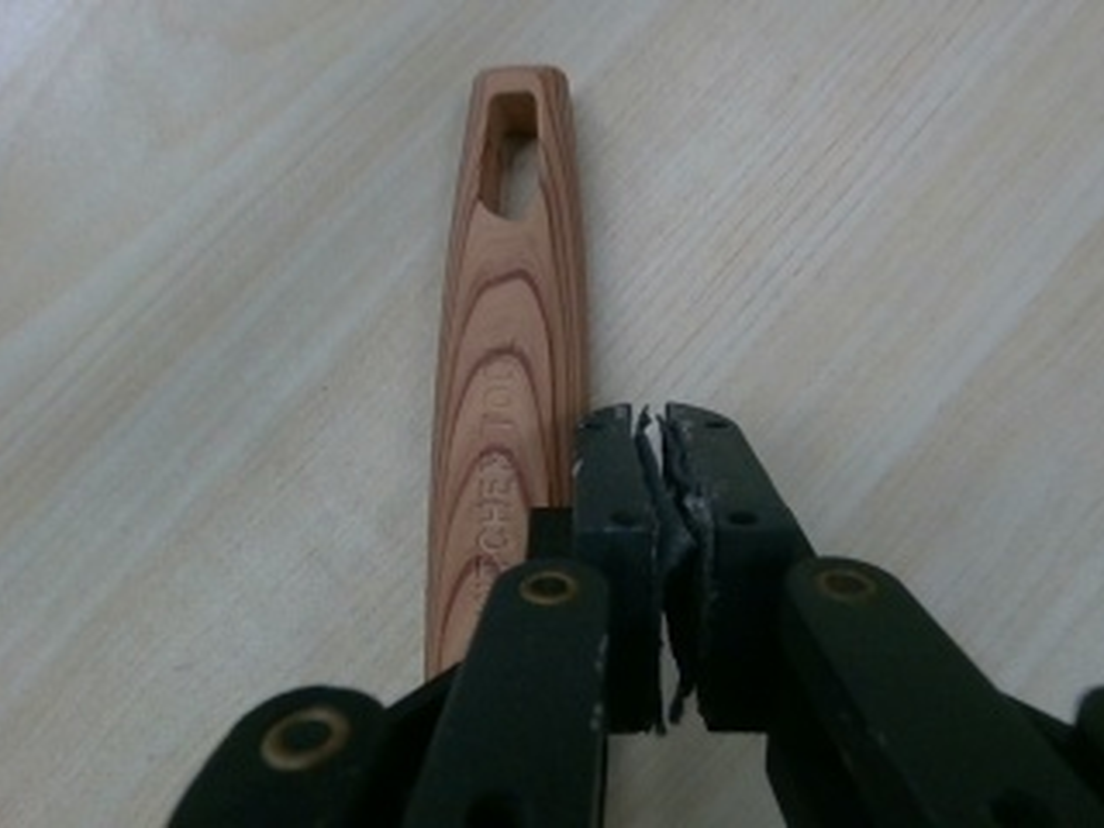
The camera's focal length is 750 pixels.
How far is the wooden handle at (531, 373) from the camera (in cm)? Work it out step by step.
Physical size ~ 2.2 cm
Edges: (440, 367), (588, 377)
Apparent size = sqrt((588 - 440)**2 + (377 - 367)**2) = 148 px
Distance = focal length * physical size / apparent size = 750 * 2.2 / 148 = 11.1 cm
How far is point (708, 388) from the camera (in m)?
0.125
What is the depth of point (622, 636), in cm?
7.4
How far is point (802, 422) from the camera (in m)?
0.123
